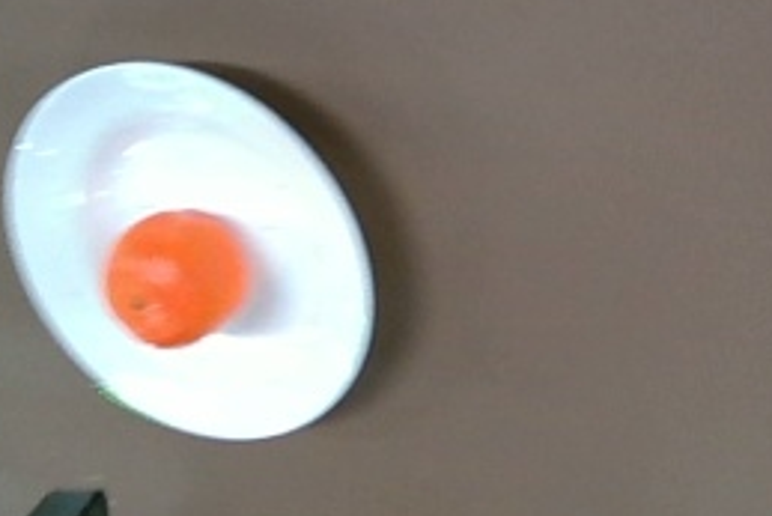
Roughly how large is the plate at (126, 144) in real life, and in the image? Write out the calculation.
Actual size ≈ 22.6 cm
Opposite edges: (40, 102), (338, 399)
Apparent size = √((338 − 40)² + (399 − 102)²) = 421 px
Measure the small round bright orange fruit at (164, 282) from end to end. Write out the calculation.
Actual size ≈ 7.5 cm
Opposite edges: (116, 315), (237, 234)
Apparent size = √((237 − 116)² + (315 − 234)²) = 146 px
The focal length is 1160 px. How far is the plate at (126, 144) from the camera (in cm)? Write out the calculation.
Depth = focal length × actual size ÷ apparent size = 1160 × 22.6 ÷ 421 = 62.3 cm
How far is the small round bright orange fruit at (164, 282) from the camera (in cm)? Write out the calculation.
Depth = focal length × actual size ÷ apparent size = 1160 × 7.5 ÷ 146 = 59.6 cm
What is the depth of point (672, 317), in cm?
57.4
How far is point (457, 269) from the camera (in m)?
0.607
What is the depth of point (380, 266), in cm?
62.3
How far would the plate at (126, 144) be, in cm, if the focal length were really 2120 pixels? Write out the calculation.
Depth = focal length × actual size ÷ apparent size = 2120 × 22.6 ÷ 421 = 113.8 cm
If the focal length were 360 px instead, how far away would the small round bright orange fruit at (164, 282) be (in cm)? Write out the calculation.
Depth = focal length × actual size ÷ apparent size = 360 × 7.5 ÷ 146 = 18.5 cm
